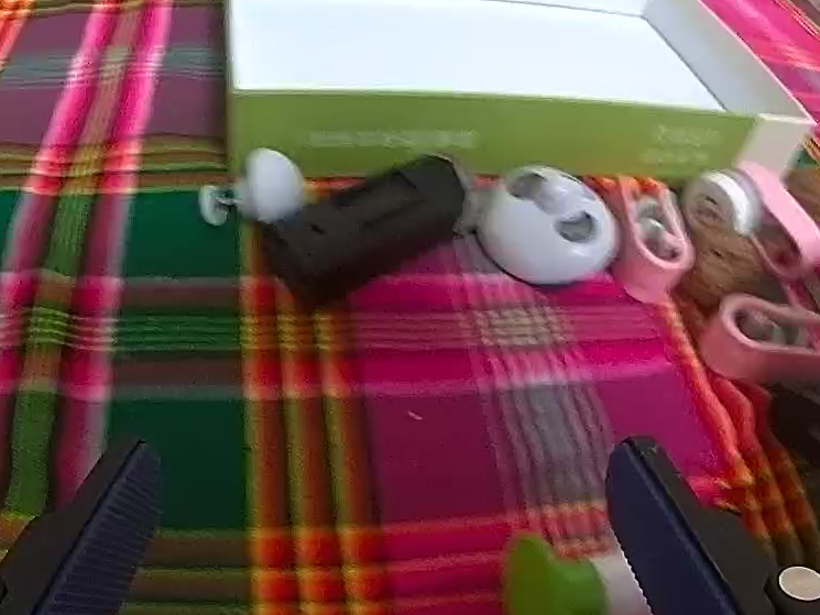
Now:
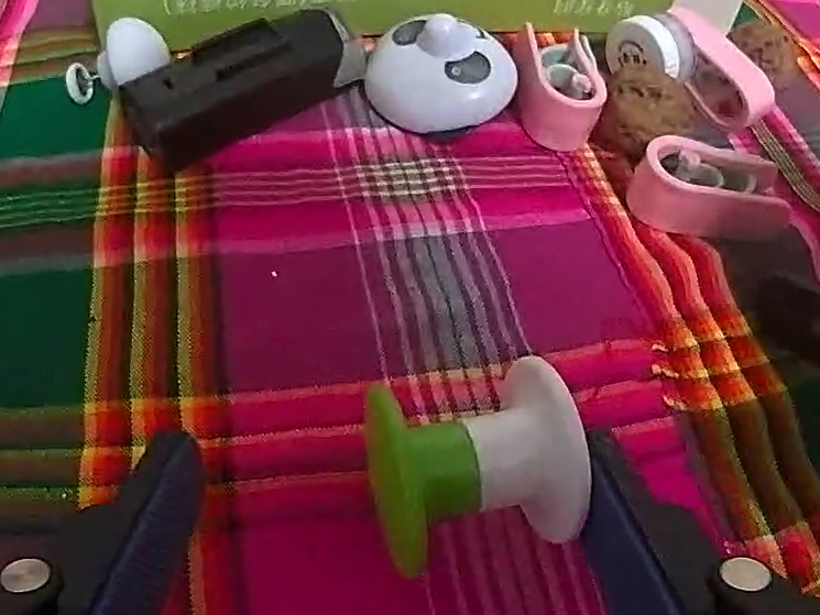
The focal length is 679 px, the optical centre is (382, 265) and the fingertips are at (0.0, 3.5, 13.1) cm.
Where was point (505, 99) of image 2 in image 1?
[607, 258]
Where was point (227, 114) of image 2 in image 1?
[370, 261]
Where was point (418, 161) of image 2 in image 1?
[530, 310]
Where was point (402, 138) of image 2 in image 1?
[515, 286]
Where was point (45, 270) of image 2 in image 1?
[198, 397]
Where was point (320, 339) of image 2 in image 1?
[457, 478]
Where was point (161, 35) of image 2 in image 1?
[297, 168]
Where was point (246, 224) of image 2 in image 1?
[386, 367]
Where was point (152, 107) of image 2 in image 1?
[305, 253]
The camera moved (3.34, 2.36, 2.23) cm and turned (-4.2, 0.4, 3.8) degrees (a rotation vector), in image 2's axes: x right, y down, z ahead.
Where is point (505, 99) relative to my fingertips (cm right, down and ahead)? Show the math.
In image 1: (607, 258)
Lens distortion: small
Corrected for the turn = (607, 258) rotated by (4.2, -0.4, -3.8) degrees = (600, 193)
Parallax in x = 600 − 505 = 95 px
Pixels from centre = 600 − 382 = 218 px
Depth = (focal length × move right − pixels from centre × move ahead) / parallax = (679 × 3.34 − 218 × 2.23) / 95 = (2267.86 − 486.14) / 95 = 1781.72 / 95 = 18.8 cm
Right of the camera ≈ 3.5 cm
Down from the camera ≈ -4.7 cm
Offset = (right, down, depth) − fingertips = (3.5, -4.7, 18.8) − (0.0, 3.5, 13.1) = (3.5, -8.2, 5.7) cm
Between the fingers? no
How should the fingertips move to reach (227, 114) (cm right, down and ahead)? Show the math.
In image 1: (370, 261)
Lens distortion: small
Corrected for the turn = (370, 261) rotated by (4.2, -0.4, -3.8) degrees = (363, 212)
Parallax in x = 363 − 227 = 136 px
Pixels from centre = 363 − 382 = -19 px
Depth = (focal length × move right − pixels from centre × move ahead) / parallax = (679 × 3.34 − (-19) × 2.23) / 136 = (2267.86 − (-42.37)) / 136 = 2310.23 / 136 = 17.0 cm
Right of the camera ≈ -4.0 cm
Down from the camera ≈ -3.9 cm
Offset = (right, down, depth) − fingertips = (-4.0, -3.9, 17.0) − (0.0, 3.5, 13.1) = (-4.0, -7.4, 3.9) cm
Between the fingers? no
